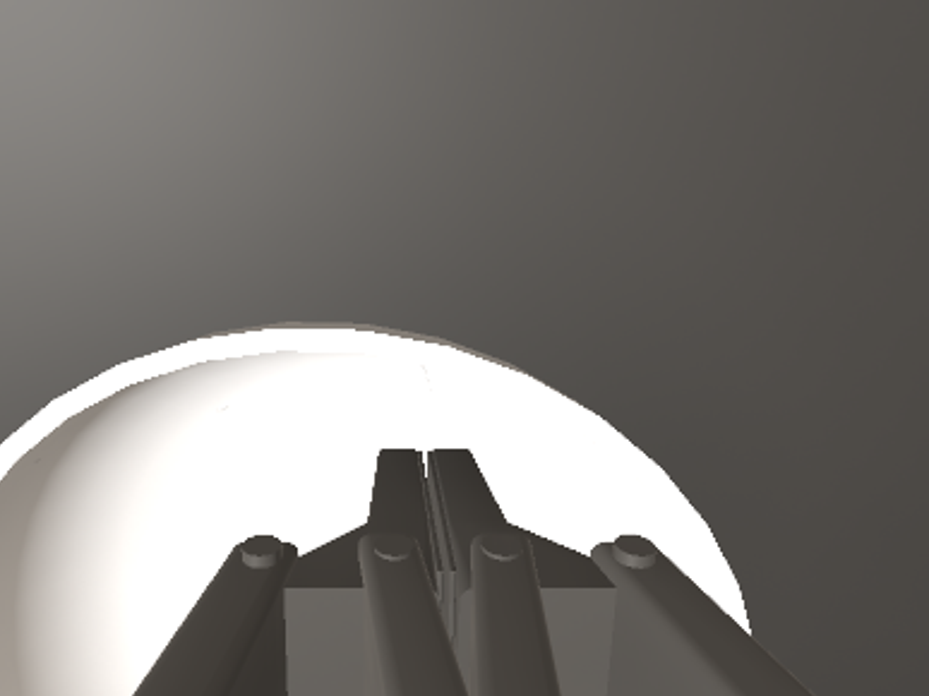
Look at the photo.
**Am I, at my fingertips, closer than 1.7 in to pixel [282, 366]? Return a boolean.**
true

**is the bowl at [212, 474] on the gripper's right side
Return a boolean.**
false

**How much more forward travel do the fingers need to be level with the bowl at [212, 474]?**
Along the gripper's pointing direction, the bowl at [212, 474] lies ahead of the fingertips by 2.6 cm.

